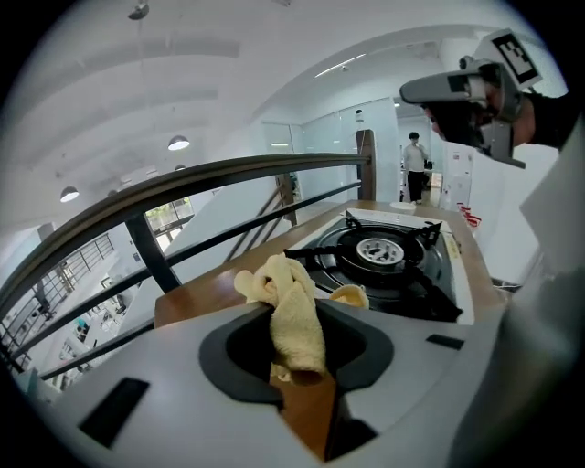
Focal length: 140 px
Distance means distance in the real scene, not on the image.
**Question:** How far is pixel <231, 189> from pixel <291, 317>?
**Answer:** 2.01m

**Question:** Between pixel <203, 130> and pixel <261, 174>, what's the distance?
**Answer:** 5.55m

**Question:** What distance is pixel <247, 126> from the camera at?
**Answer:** 2.43m

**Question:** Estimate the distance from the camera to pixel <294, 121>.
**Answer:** 3.23m

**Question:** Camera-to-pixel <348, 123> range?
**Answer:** 2.58m

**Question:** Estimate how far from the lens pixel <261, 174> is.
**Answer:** 0.48m

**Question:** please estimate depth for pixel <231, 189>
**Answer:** 1.78m

